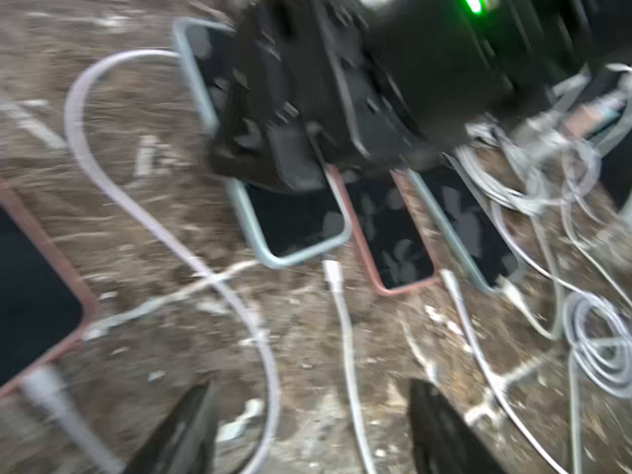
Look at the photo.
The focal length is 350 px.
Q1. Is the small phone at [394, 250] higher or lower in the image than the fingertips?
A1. higher

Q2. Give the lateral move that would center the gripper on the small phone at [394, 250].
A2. 2.9 in right

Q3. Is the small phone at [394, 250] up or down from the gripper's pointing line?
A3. down

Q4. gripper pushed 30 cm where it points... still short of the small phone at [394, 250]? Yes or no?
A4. no

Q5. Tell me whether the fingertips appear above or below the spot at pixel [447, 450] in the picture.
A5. above

